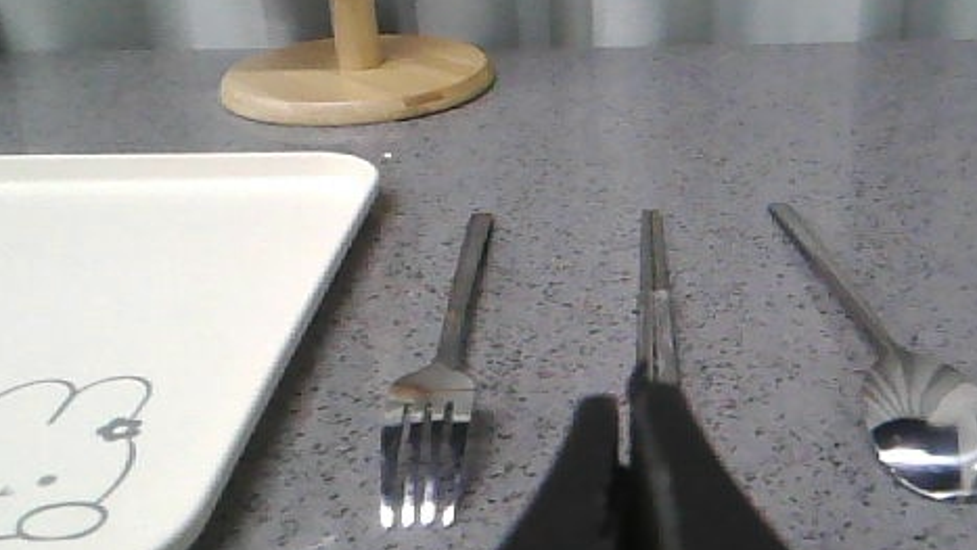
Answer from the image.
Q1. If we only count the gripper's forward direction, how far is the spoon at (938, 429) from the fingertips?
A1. approximately 0.132m

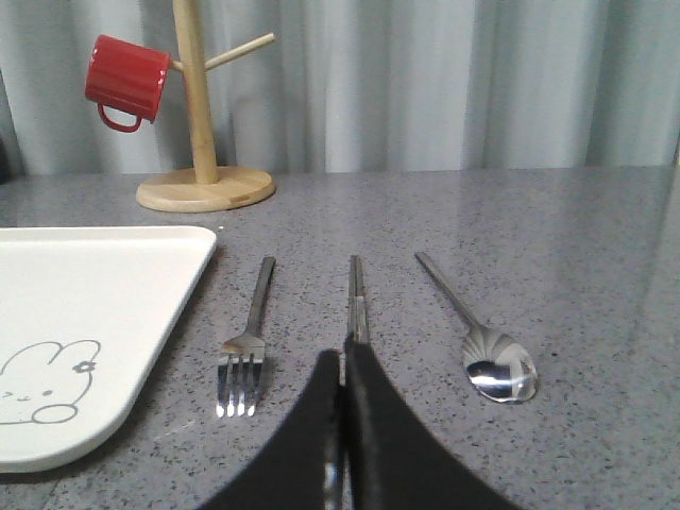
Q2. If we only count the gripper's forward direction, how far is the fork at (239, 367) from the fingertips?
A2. approximately 0.126m

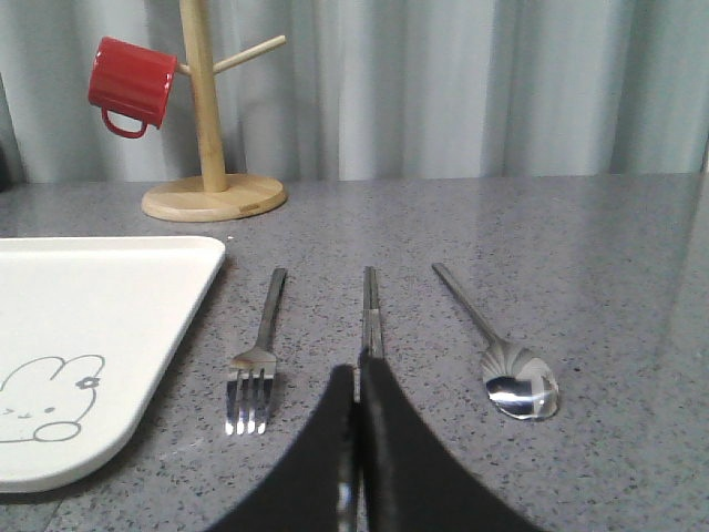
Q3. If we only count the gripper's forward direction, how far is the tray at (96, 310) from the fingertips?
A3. approximately 0.224m

